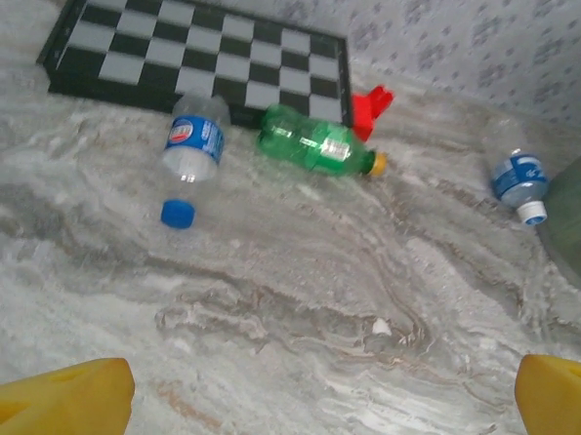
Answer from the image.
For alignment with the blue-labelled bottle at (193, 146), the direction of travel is left.
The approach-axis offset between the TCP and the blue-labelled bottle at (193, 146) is 313 millimeters.
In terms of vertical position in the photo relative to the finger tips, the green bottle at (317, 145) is further up.
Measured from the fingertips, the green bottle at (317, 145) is 370 millimeters away.
